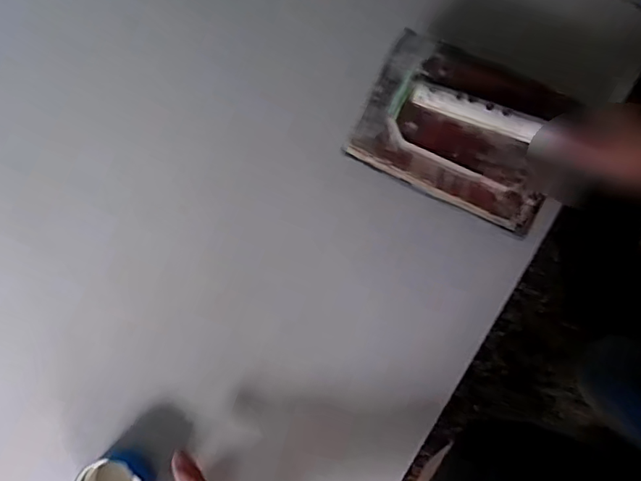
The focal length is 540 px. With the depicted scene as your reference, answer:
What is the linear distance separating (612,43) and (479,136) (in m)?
0.336

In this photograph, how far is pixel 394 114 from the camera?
57.2 centimetres

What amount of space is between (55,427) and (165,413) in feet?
0.690

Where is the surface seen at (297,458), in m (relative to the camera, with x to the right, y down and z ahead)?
(-0.025, 0.237, 0.588)

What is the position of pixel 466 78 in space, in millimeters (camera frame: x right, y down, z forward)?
(155, -172, 575)

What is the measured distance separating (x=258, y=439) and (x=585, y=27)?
0.686 meters

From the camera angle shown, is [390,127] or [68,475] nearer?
[390,127]

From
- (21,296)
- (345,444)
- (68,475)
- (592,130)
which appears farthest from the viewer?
(21,296)

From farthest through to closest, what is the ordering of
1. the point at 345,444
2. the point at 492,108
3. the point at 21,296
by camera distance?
the point at 21,296, the point at 345,444, the point at 492,108

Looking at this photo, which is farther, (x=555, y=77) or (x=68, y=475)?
(x=555, y=77)

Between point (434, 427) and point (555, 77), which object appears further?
point (555, 77)

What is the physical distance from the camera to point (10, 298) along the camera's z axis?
0.733m

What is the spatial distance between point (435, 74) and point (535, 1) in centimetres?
30.0

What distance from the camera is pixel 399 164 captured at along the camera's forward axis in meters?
0.576

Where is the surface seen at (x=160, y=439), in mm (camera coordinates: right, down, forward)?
(-171, 212, 575)

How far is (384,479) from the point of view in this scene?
59.2cm

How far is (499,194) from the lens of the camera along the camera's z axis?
567 millimetres

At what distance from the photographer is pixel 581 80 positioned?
2.425ft

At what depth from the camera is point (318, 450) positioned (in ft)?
1.944

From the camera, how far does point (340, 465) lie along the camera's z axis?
23.32 inches

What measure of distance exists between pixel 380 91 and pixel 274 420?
377 mm

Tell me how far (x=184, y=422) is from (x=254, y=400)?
80 millimetres

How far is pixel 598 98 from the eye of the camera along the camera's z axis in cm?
74.1
